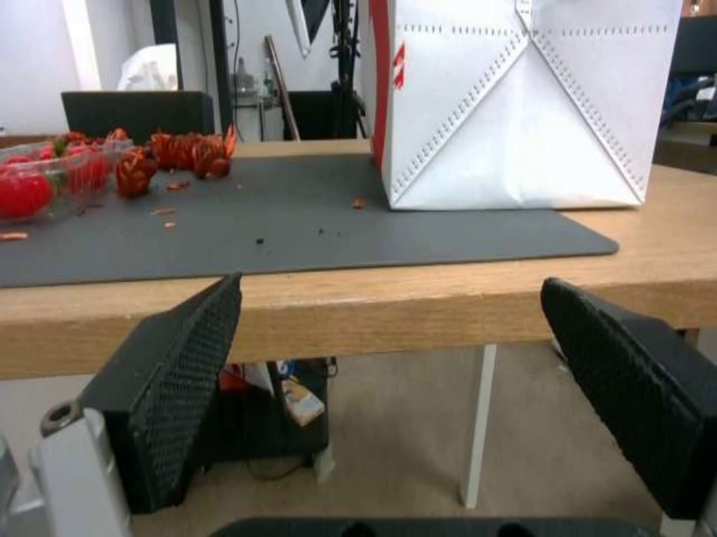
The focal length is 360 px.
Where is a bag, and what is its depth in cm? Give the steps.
Pixel: (523, 112)
Endpoints: (390, 105), (661, 105)
Apparent size = 661 − 390 = 271 px
Physical size ≈ 19.8 cm
Distance from the camera = focal length × physical size ÷ apparent size = 360 × 19.8 ÷ 271 = 26.3 cm
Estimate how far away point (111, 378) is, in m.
0.07
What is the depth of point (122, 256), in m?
0.21
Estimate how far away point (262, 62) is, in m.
2.58
